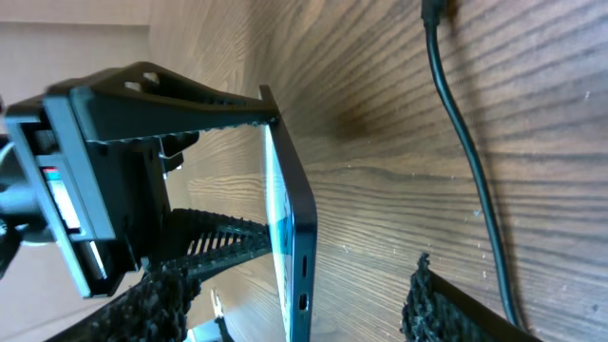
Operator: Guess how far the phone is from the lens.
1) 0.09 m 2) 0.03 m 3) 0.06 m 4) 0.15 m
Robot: 1
